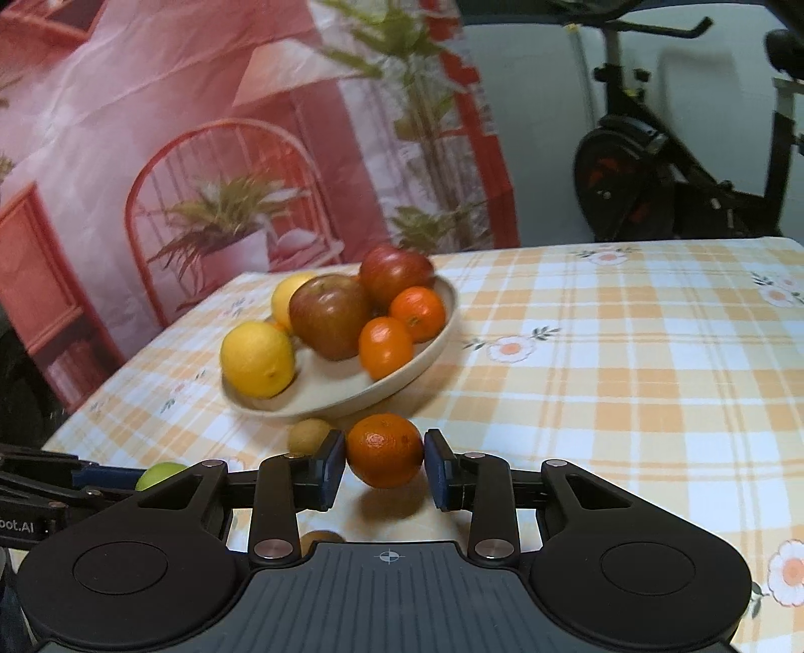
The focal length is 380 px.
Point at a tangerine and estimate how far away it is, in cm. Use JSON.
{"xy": [383, 445], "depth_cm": 13.4}
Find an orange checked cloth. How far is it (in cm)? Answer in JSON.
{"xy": [651, 365], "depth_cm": 17.8}
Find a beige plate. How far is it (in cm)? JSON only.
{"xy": [327, 389], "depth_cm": 26.1}
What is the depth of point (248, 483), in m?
0.090
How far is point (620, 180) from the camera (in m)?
0.939
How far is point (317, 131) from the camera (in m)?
0.667
